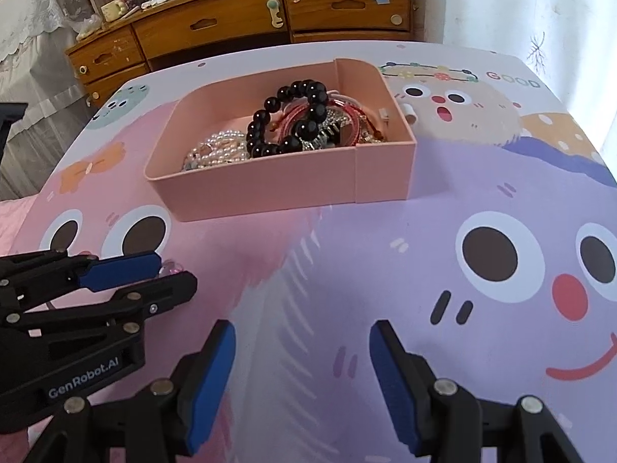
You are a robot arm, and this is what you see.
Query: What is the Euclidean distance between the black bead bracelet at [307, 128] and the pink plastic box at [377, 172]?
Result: It's about 5.5 cm.
